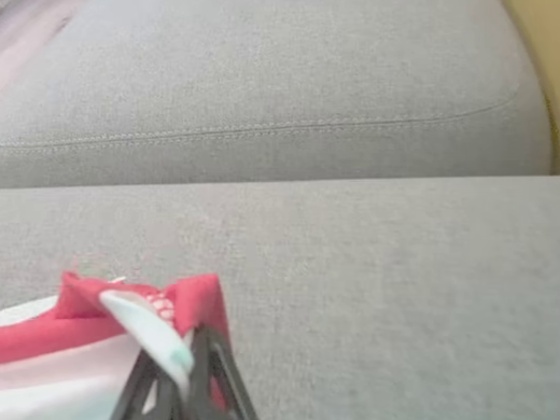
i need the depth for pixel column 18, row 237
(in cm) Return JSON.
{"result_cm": 31.6}
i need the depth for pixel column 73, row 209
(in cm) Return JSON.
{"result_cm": 34.0}
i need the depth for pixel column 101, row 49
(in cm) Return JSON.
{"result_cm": 59.4}
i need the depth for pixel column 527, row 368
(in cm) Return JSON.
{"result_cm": 21.0}
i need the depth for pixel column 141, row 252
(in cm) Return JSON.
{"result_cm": 28.8}
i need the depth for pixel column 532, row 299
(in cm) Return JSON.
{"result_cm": 24.0}
